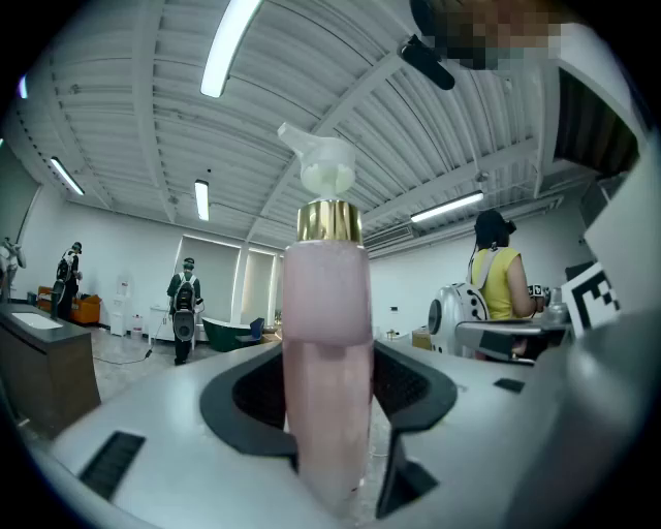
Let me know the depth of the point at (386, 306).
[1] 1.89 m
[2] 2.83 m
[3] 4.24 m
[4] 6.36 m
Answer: [3]
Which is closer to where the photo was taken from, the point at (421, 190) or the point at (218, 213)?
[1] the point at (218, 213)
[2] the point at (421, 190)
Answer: [2]
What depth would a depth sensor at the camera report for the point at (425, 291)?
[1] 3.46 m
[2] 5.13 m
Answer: [1]
